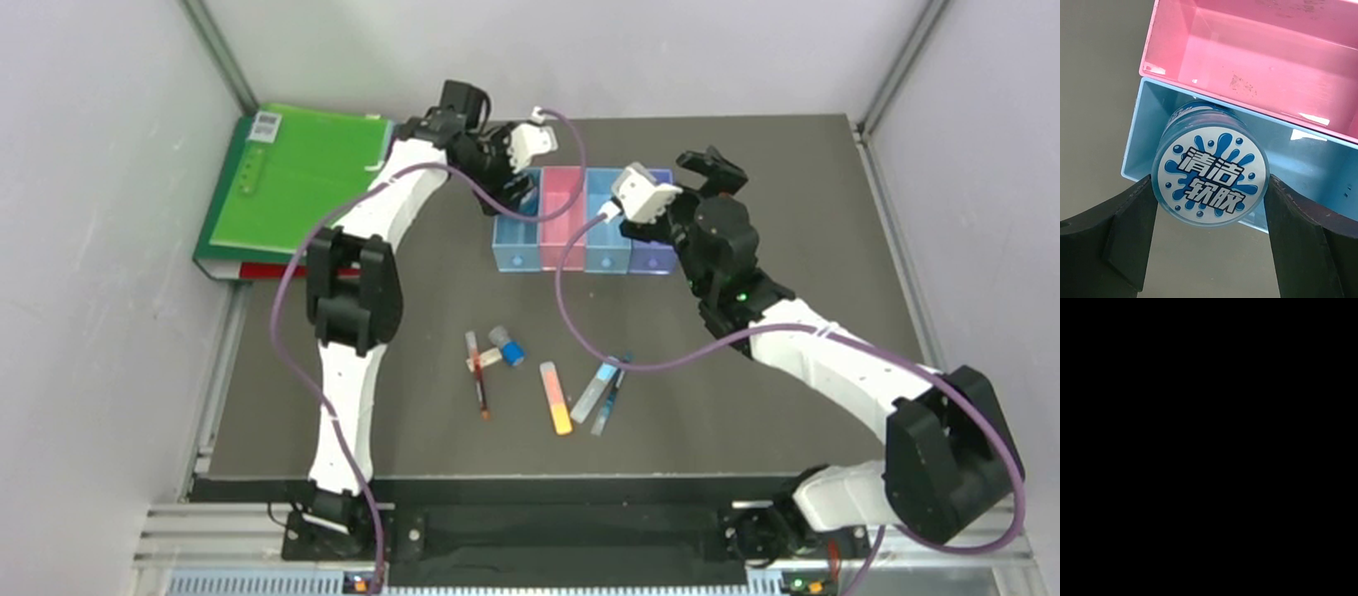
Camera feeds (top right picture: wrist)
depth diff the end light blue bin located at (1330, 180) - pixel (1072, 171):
-2.4in
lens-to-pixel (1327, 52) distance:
7.8in
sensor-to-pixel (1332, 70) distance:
7.9in
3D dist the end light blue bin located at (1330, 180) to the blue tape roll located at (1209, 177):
5.5in
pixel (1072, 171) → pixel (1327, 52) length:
11.2in
